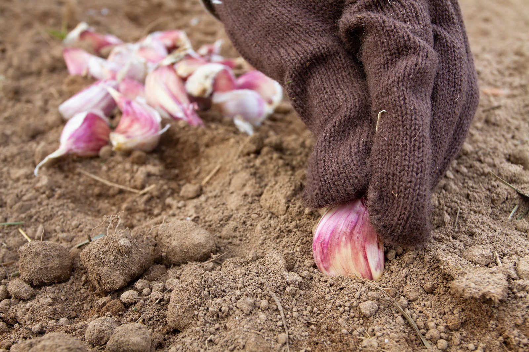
Question: Depth to point (165, 256), please.
Answer: 21.1 centimeters.

Question: How far is the pile of garlic clove seen at (152, 89) from me, looking through this camera?
Answer: 27.7 centimeters.

Question: Estimate depth: the small stone seen at (183, 242).
Answer: 20.8 centimeters.

Question: Can you estimate how far the dirt clod seen at (115, 261) is from the pink garlic clove seen at (348, 243)?
Answer: 8.0 centimeters.

Question: Point (190, 111) vs the dirt clod seen at (115, 261): how much deeper into the scene is the first?
Answer: 7.5 centimeters.

Question: How far do you reckon the small stone seen at (183, 242) is from the pile of garlic clove seen at (152, 89)?
Answer: 9.8 centimeters.

